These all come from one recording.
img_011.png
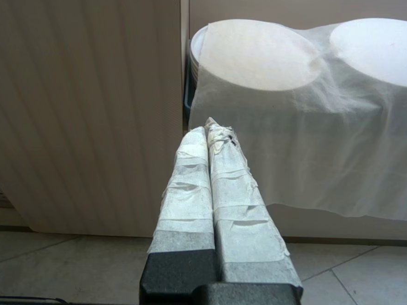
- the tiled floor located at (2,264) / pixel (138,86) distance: 64.8 cm
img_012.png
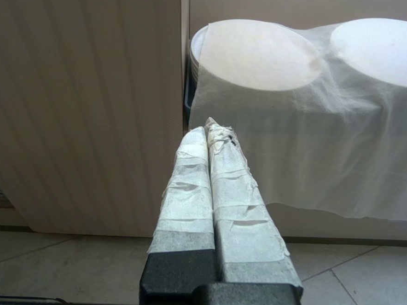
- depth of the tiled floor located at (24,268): 70.8 cm
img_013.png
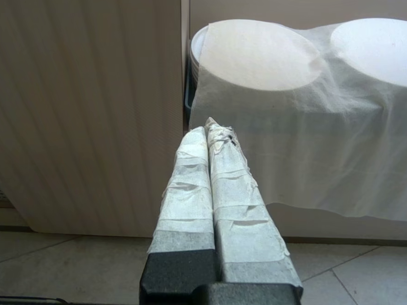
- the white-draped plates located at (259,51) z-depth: 53.9 cm
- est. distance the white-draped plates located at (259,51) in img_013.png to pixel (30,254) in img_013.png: 74.3 cm
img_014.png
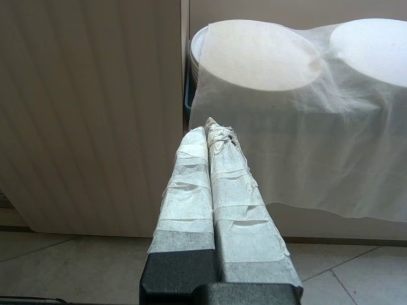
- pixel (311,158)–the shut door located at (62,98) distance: 42.8 cm
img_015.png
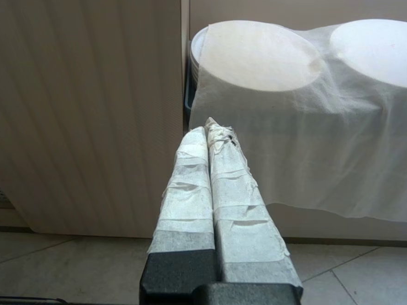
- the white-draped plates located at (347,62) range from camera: 52.2 cm
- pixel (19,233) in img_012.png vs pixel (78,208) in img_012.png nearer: pixel (78,208) in img_012.png
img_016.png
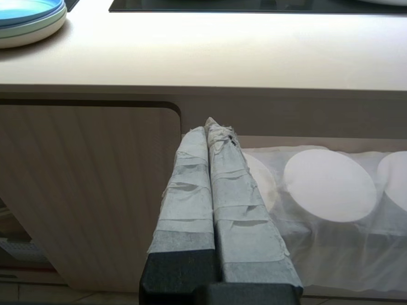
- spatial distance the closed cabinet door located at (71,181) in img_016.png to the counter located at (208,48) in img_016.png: 35.7 cm
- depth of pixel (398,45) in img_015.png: 56.1 cm
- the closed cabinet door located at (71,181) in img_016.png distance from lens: 55.1 cm
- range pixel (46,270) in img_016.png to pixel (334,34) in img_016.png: 109.1 cm
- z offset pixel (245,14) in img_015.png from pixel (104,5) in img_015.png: 35.7 cm
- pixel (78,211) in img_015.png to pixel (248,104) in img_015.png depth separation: 18.5 cm
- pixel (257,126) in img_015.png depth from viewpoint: 48.7 cm
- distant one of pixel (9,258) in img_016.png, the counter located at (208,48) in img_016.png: pixel (9,258) in img_016.png
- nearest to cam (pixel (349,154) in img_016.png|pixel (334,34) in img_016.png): pixel (334,34) in img_016.png
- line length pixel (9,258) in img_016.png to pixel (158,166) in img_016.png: 87.9 cm
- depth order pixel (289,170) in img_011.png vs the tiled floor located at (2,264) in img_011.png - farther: the tiled floor located at (2,264) in img_011.png
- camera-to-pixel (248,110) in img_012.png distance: 46.9 cm
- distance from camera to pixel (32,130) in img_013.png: 47.7 cm
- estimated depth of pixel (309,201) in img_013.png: 62.0 cm
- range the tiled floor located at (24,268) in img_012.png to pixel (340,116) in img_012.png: 79.5 cm
